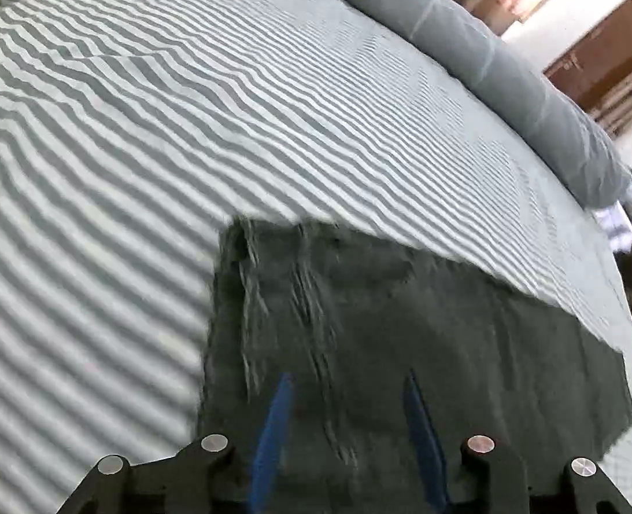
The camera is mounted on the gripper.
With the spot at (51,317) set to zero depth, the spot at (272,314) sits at 61 mm.
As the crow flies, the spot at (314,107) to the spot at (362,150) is 67 mm.
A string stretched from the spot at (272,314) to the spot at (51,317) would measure 130 mm.
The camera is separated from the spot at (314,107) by 347 mm.
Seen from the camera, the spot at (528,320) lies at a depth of 353 mm.
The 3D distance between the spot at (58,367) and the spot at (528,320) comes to 433 mm.
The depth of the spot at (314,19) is 505 mm.
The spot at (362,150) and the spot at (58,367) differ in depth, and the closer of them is the spot at (58,367).
